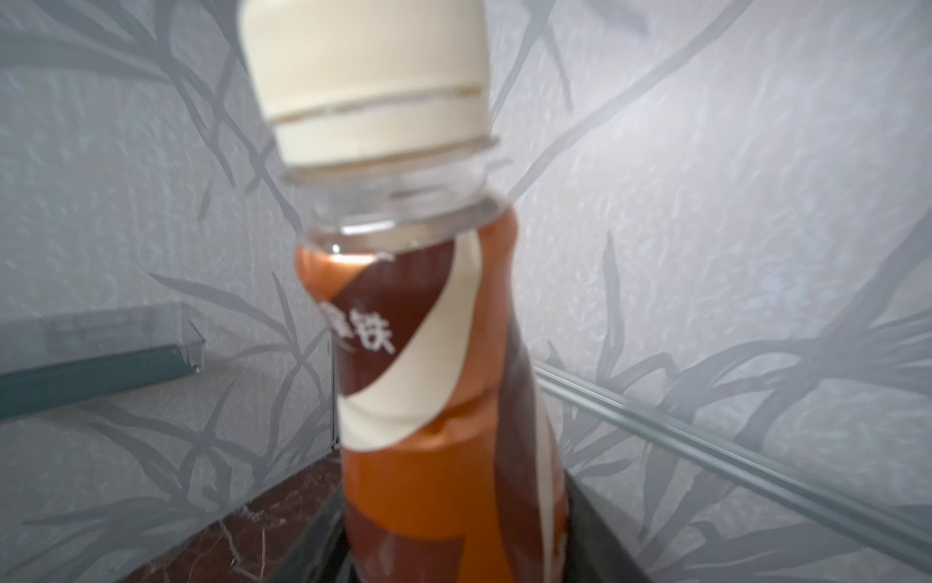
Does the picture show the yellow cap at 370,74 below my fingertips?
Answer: no
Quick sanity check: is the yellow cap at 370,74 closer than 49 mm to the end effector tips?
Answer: no
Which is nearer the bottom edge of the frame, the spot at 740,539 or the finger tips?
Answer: the spot at 740,539
